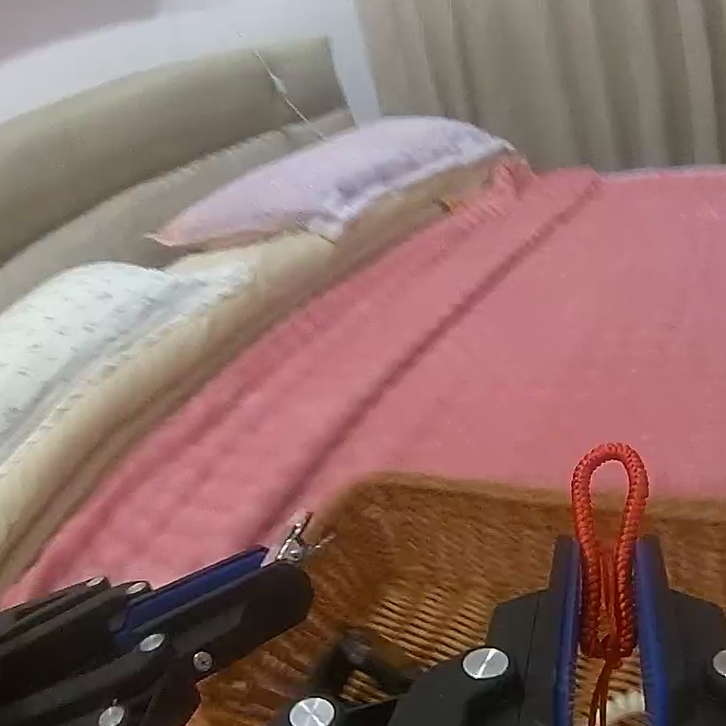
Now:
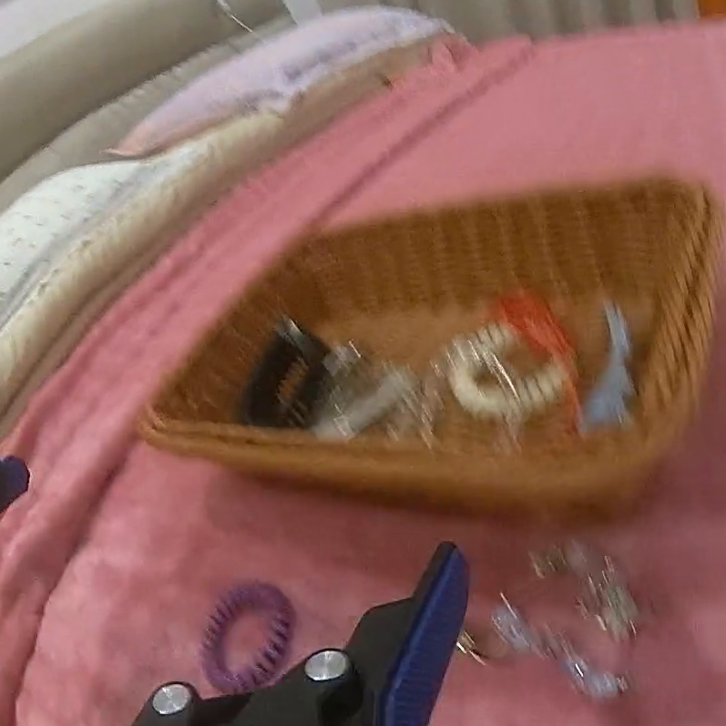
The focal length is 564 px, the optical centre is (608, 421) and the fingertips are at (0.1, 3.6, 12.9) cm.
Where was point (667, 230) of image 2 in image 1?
out of view
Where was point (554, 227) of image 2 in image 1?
[682, 548]
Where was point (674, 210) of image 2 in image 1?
out of view
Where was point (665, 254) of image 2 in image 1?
out of view
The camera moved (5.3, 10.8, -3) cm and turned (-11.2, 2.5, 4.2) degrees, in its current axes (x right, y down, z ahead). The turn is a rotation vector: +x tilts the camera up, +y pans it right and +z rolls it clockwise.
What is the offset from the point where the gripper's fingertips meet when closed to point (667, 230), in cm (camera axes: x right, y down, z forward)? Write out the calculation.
Match in image 1: out of view, so can't triangulate
Depth ≈ 26.1 cm
Right of the camera ≈ 2.8 cm
Down from the camera ≈ -9.3 cm
Offset = (right, down, depth) − fingertips = (2.8, -9.3, 26.1) − (0.1, 3.6, 12.9) = (2.7, -12.9, 13.2) cm
Between the fingers? no
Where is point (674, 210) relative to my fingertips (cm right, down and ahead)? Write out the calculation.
Match in image 1: out of view, so can't triangulate
Depth ≈ 25.4 cm
Right of the camera ≈ 3.1 cm
Down from the camera ≈ -10.0 cm
Offset = (right, down, depth) − fingertips = (3.1, -10.0, 25.4) − (0.1, 3.6, 12.9) = (3.0, -13.6, 12.5) cm
Between the fingers? no
